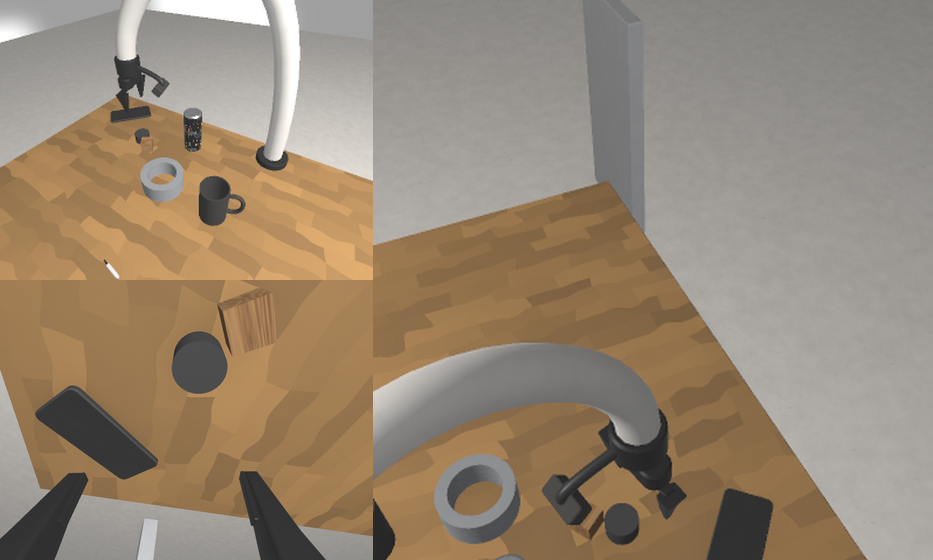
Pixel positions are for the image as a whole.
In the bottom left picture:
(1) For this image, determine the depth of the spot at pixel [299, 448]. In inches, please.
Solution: 10.5 inches
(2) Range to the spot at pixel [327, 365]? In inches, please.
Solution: 7.7 inches
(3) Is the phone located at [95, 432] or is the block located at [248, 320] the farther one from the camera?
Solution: the phone
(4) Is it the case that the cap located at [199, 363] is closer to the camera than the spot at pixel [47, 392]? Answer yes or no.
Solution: yes
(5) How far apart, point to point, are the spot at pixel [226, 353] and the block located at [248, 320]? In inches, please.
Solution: 1.9 inches
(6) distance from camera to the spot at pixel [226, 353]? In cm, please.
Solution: 18.8 centimetres
